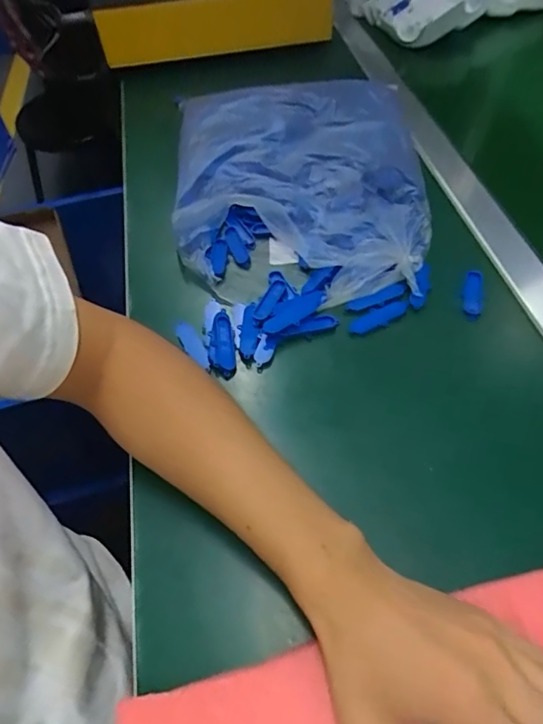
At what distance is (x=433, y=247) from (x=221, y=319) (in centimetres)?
23.6

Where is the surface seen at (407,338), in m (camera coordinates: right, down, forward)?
(0.117, -0.020, 0.430)

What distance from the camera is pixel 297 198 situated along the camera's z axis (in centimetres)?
49.7

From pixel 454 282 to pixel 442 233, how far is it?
0.243ft

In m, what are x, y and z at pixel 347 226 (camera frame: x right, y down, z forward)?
(0.071, -0.127, 0.469)

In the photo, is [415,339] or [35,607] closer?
[35,607]

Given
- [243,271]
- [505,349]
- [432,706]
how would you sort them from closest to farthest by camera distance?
[432,706], [505,349], [243,271]

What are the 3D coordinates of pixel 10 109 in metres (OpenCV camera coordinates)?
(-1.045, -1.011, 2.009)

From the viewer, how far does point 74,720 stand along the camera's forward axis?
1.117 feet

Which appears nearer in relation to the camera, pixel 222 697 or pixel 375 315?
pixel 222 697

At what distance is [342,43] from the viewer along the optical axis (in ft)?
2.283

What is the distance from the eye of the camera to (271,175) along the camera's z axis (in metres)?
0.516

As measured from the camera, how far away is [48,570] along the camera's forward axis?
1.065 ft

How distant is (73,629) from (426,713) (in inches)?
9.36

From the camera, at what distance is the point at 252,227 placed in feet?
1.634

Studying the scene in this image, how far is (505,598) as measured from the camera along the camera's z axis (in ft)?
0.950

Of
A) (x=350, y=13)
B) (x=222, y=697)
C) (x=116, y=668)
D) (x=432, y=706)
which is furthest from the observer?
(x=350, y=13)

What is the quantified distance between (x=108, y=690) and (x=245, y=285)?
0.350 meters

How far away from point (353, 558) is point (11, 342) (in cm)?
22.0

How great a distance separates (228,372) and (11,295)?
0.183m

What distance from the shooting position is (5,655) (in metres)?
0.308

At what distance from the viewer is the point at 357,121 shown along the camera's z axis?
20.79 inches
